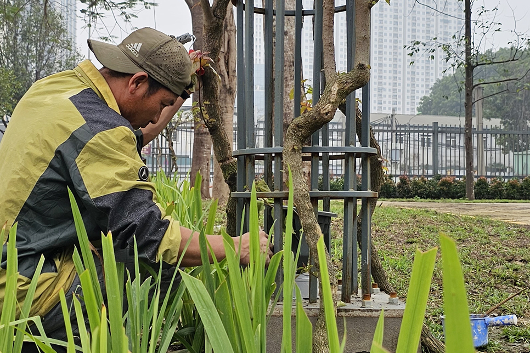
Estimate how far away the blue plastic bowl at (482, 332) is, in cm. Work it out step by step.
Edges: (440, 322), (517, 322)
True span ≈ 26.3 cm
Apparent span = 517 - 440 = 77 px
Focal length ≈ 660 px
Distance = focal length * true span / apparent span = 660 * 26.3 / 77 = 225.4 cm
